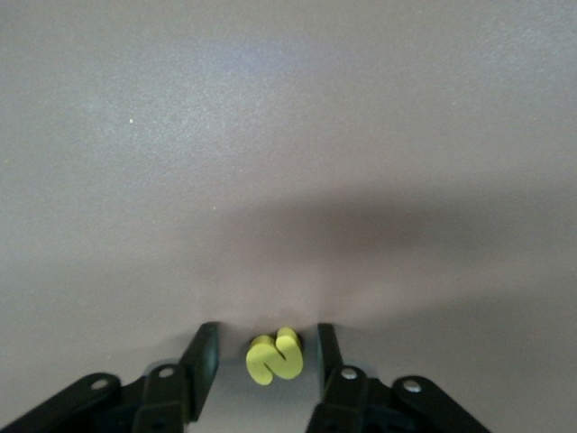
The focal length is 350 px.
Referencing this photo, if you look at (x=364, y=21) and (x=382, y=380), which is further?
(x=382, y=380)

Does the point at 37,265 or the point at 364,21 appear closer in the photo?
the point at 364,21

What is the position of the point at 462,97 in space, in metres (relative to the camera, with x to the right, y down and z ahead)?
(0.070, -0.049, 0.141)

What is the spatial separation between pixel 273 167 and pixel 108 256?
0.278 feet

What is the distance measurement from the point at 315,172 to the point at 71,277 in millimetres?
120

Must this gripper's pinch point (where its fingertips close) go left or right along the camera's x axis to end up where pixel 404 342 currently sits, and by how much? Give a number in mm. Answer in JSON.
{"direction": "right", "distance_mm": 62}

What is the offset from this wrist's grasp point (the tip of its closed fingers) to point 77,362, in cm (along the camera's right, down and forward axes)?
(-9.1, 0.9, 0.0)

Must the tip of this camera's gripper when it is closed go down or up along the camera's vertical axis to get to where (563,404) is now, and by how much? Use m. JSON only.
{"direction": "down", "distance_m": 0.024}

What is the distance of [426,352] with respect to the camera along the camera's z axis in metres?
0.156

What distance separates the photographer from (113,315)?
0.160m

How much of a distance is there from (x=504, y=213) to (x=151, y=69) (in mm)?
160

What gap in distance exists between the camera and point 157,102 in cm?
14.6

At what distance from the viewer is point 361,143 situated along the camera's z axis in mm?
145

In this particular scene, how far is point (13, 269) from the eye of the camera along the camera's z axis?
15.9cm

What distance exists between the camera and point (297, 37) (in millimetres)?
140

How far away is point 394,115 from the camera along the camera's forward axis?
0.143 metres

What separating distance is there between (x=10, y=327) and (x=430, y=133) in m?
0.209

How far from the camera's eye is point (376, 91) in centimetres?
14.2

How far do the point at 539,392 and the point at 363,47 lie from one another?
170 mm

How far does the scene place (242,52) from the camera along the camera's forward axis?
0.142 m

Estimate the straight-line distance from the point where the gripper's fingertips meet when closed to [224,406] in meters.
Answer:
0.036

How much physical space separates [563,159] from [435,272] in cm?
7.0

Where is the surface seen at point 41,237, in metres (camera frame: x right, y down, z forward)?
(-0.113, 0.009, 0.156)

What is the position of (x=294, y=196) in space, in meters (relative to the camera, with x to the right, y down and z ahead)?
(0.002, -0.009, 0.149)
